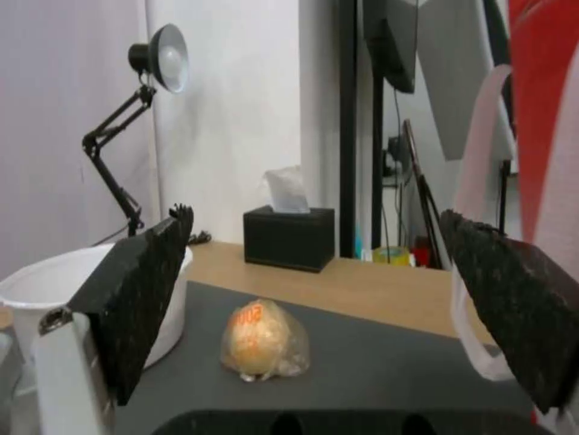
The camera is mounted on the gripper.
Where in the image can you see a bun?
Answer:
<264, 342>
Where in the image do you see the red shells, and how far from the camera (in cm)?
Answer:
red shells not found
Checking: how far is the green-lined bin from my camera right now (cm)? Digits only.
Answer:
not in view
